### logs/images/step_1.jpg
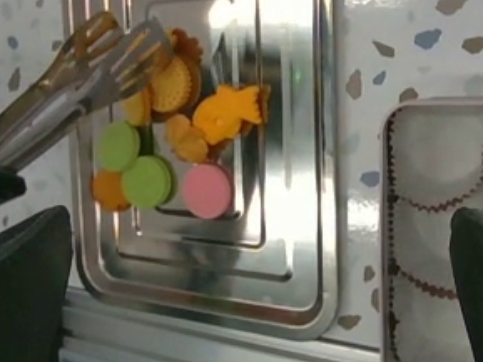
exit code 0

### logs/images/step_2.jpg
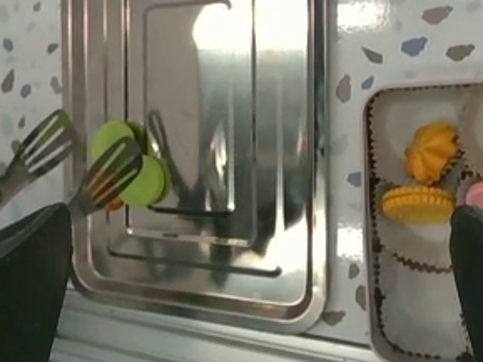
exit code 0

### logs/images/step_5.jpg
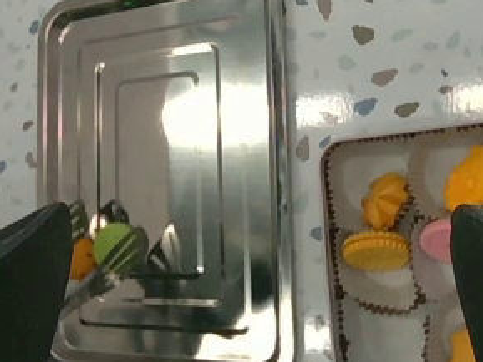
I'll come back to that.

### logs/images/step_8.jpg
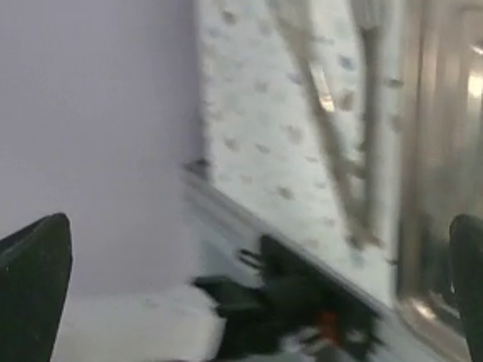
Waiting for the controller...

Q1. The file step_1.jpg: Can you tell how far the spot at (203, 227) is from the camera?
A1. around 541 mm

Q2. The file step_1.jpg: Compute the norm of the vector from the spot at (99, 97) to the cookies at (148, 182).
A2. around 101 mm

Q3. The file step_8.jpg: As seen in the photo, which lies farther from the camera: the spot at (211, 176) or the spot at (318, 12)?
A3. the spot at (211, 176)

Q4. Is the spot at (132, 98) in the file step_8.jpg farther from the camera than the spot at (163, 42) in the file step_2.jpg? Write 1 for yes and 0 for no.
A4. 1

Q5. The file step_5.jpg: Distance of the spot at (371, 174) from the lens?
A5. around 485 mm

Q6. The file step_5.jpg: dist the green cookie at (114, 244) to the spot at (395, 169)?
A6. around 256 mm

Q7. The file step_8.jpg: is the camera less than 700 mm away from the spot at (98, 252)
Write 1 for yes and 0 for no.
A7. 0

